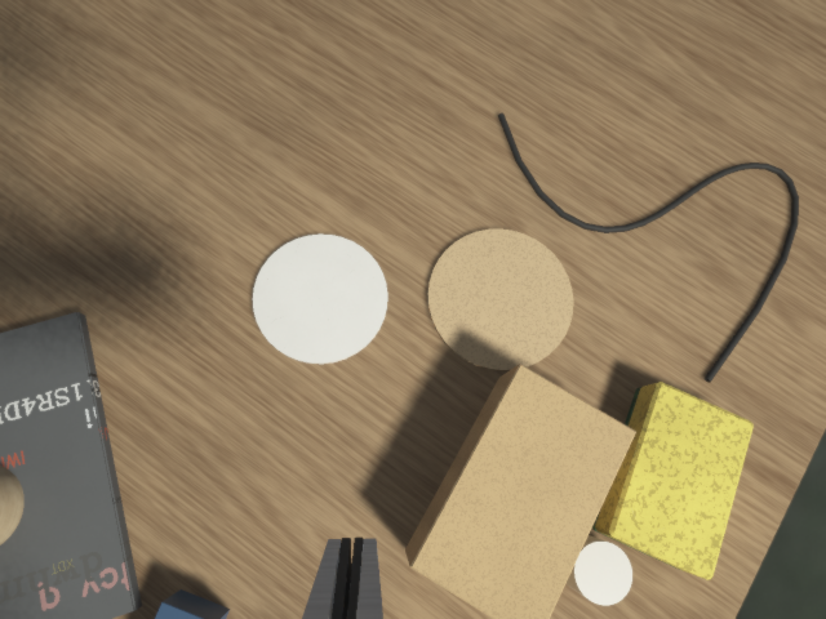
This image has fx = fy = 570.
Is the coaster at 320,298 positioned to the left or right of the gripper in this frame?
left
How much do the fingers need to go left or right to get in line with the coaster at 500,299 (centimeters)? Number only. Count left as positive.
-8.0
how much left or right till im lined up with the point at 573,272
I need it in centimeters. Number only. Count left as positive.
-13.1
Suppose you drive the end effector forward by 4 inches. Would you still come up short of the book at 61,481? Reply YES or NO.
YES
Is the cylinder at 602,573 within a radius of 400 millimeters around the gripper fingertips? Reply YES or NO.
YES
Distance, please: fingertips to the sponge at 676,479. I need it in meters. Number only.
0.242
